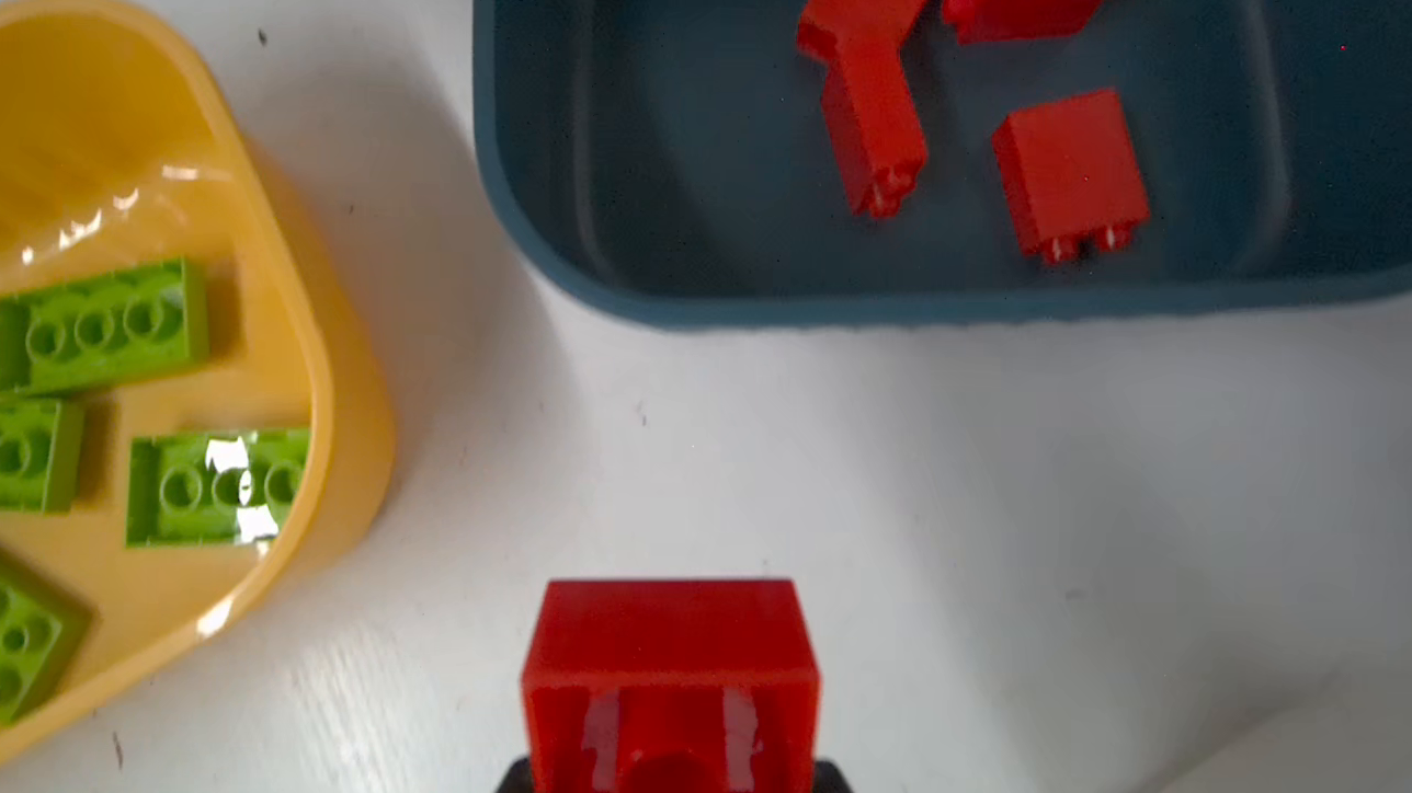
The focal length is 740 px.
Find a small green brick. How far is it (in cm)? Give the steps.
Position in the image: (120, 325)
Edges: (87, 279), (108, 385)
Span in the image = √((108 − 87)² + (385 − 279)²) = 108 px
Real span ≈ 3.6 cm
Depth = focal length × real span ÷ span in the image = 740 × 3.6 ÷ 108 = 24.7 cm
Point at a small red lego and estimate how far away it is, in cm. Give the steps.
Position in the image: (1062, 148)
Edges: (1052, 102), (1087, 240)
Span in the image = √((1087 − 1052)² + (240 − 102)²) = 142 px
Real span ≈ 4.0 cm
Depth = focal length × real span ÷ span in the image = 740 × 4.0 ÷ 142 = 20.8 cm
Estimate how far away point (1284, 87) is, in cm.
22.4
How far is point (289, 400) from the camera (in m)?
0.23
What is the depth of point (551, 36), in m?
0.23
